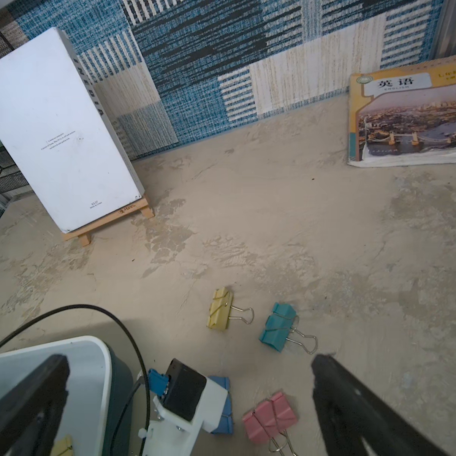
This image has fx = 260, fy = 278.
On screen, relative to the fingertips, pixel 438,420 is lower.
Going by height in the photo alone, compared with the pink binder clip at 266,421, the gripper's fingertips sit higher.
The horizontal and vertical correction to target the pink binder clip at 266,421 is 80 millimeters to the right and 208 millimeters down.
